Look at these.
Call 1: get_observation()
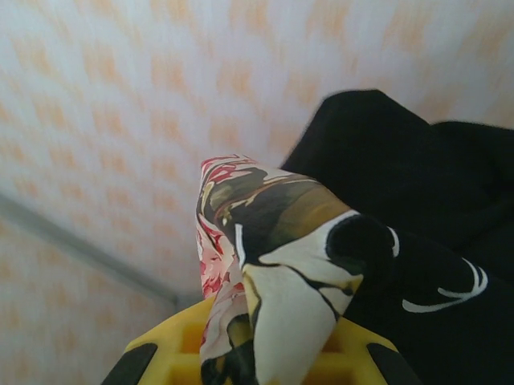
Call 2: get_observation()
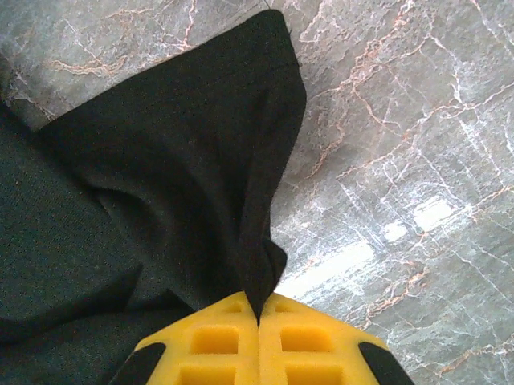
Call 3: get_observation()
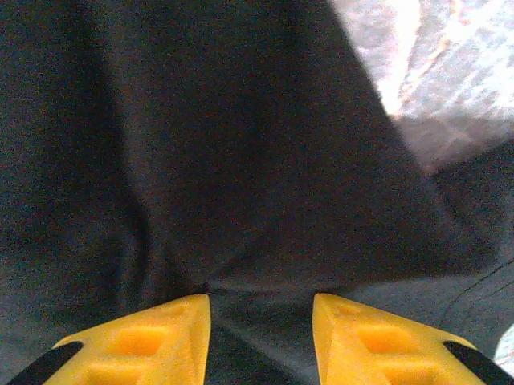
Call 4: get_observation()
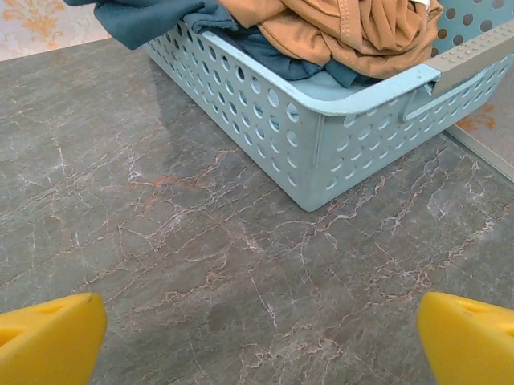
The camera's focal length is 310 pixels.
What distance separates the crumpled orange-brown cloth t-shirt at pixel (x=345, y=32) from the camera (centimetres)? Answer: 20.3
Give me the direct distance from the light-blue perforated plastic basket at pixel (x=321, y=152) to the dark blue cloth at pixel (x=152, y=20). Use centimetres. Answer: 13.0
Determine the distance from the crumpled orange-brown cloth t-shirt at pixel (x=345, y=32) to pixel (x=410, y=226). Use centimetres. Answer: 13.0
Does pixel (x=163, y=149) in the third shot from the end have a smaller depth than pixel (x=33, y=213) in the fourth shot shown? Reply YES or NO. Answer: YES
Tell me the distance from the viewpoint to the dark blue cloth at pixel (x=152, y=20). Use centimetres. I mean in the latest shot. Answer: 18.5
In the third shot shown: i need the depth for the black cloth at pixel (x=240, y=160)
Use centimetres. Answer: 8.2
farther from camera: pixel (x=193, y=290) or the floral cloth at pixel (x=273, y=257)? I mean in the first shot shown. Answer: pixel (x=193, y=290)
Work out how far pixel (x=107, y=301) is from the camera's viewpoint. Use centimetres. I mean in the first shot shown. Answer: 76.7
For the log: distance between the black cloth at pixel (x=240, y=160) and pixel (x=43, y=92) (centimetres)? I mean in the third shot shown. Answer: 4.9
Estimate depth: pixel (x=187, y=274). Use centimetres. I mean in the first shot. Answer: 82.8
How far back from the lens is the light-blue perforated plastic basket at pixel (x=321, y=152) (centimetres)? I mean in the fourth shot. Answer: 14.8
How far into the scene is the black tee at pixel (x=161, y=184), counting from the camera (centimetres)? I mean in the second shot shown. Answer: 12.5
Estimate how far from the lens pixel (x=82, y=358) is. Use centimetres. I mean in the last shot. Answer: 8.4
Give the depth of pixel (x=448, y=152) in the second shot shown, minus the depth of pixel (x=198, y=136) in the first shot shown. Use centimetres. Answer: -39.1
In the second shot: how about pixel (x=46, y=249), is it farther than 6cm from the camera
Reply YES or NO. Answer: YES
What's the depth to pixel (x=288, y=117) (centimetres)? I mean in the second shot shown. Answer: 11.4
